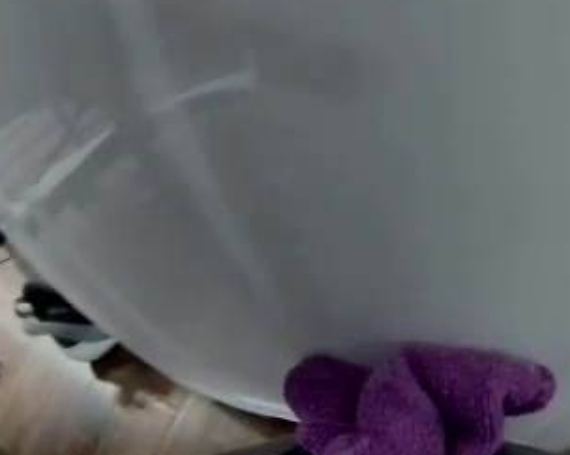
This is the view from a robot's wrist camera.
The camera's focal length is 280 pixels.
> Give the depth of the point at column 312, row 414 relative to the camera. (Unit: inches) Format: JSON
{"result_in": 2.9}
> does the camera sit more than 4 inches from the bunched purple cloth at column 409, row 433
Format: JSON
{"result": false}
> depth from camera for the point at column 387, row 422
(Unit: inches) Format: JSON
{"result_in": 2.2}
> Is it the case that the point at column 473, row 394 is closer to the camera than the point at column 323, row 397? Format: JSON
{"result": true}
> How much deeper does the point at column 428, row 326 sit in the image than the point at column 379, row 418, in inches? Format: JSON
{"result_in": 0.9}
